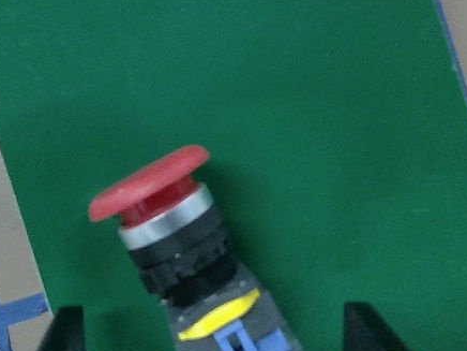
**Question:** What's the z-distance of the red-capped button from the camera?
**Answer:** 13.6 centimeters

**Question:** Does the red-capped button measure less than 2.9 centimeters from side to side? Reply YES or NO.
**Answer:** YES

**Question:** longest dimension the red-capped button
**Answer:** 3.5 centimeters

